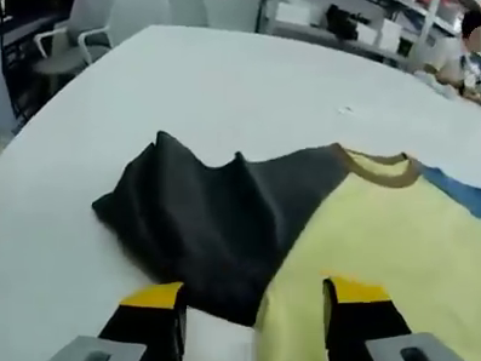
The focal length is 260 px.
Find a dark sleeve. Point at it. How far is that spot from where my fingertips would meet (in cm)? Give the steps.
Where the fingertips would meet: pixel (247, 266), depth ≈ 12.4 cm
Dark sleeve: pixel (213, 229), depth ≈ 16.6 cm
Forward = object depth - fingertip depth = 16.6 - 12.4 = 4.2 cm
Right of the fingertips ≈ -2.3 cm
Down from the fingertips ≈ -1.0 cm
Total distance = √(forward² + right² + down²) = √(4.2² + (-2.3)² + (-1.0)²) = 4.9 cm
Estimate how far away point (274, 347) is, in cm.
12.2
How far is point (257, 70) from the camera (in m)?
0.490
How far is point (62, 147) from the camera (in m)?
0.220
